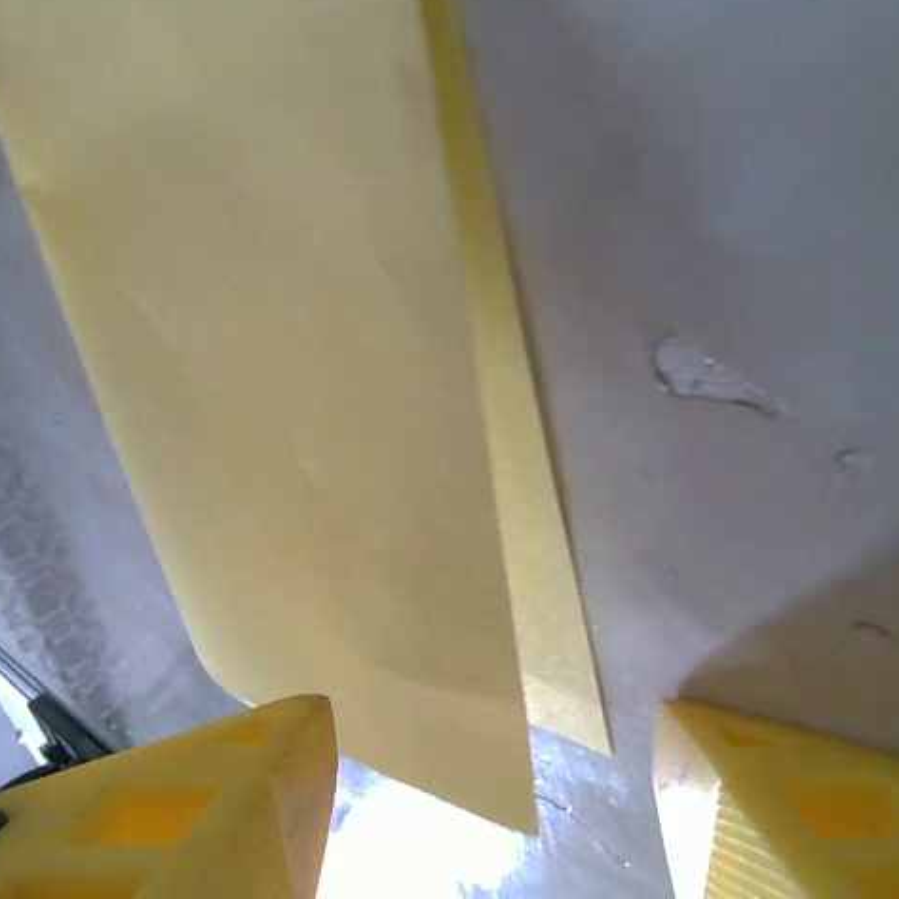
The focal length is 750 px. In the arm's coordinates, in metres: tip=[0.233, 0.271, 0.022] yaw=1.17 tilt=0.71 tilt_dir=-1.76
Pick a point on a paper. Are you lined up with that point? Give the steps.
Paper: at (227, 158)
Where the gripper would land if lowered vertically: (560, 671)
Offset right in the picture ≈ -0.055 m
Offset up in the picture ≈ 0.059 m
Picture right, in the arm's axes = (cos(yaw), sin(yaw)) = (cos(1.17), sin(1.17)) = (0.390, 0.921)
Picture up, in the arm's axes = (-sin(yaw), cos(yaw)) = (-0.921, 0.390)
Move = offset right * picture right + offset up * picture up = -0.055 * (0.390, 0.921) + 0.059 * (-0.921, 0.390) = (-0.076, -0.028) m
Target = tip + move = (0.233, 0.271) + (-0.076, -0.028) = (0.157, 0.243) m
Distance to move = sqrt((-0.076)^2 + (-0.028)^2) = 0.081 m
Lined up (within 0.02 m)? 0.081 >= 0.02, so no
